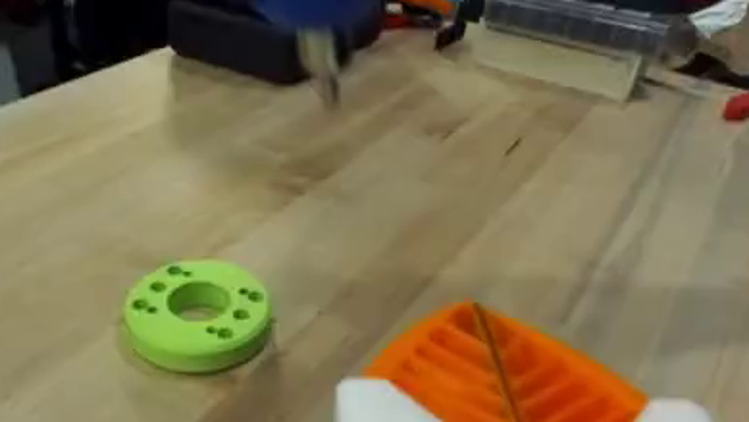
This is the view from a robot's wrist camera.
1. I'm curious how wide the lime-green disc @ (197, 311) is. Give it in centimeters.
9 cm
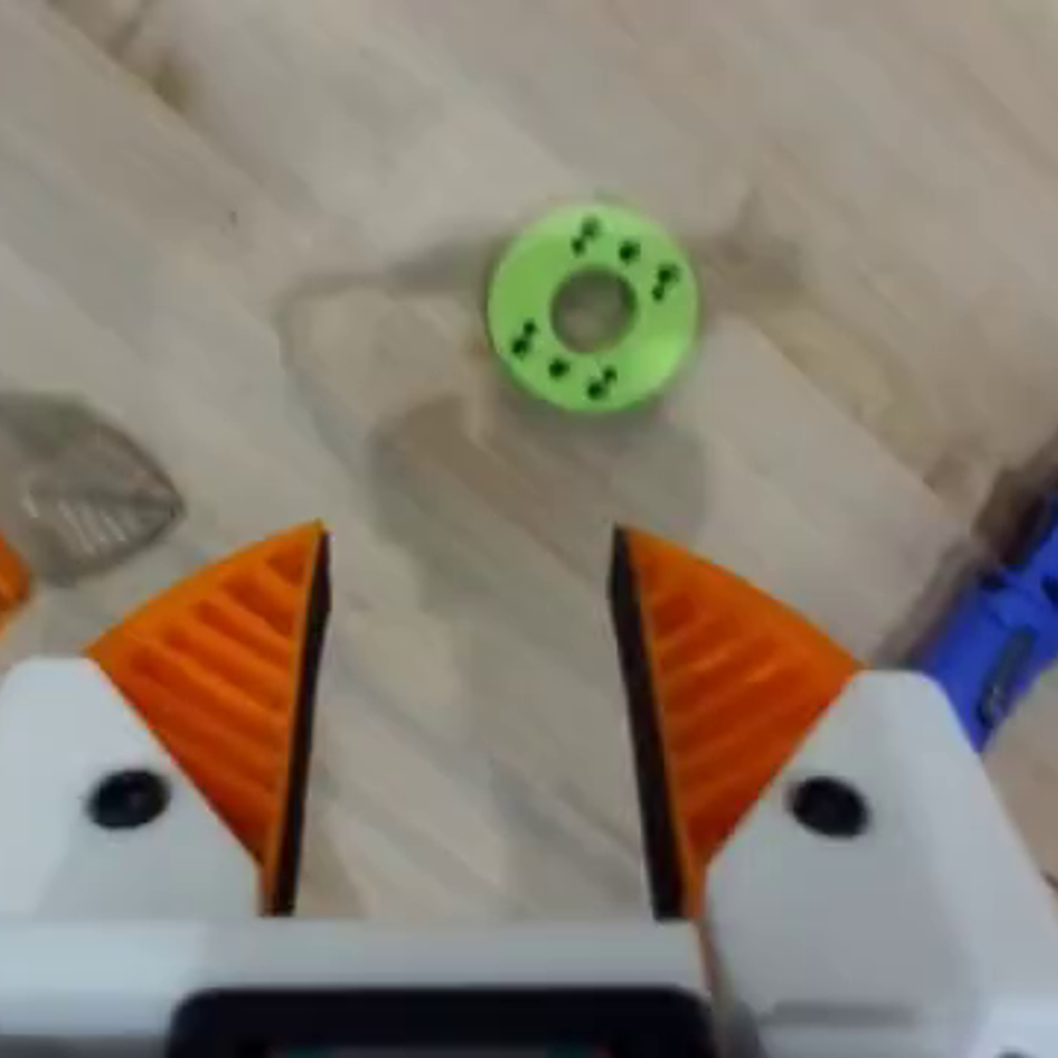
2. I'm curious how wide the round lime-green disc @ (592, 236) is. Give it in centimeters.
9 cm
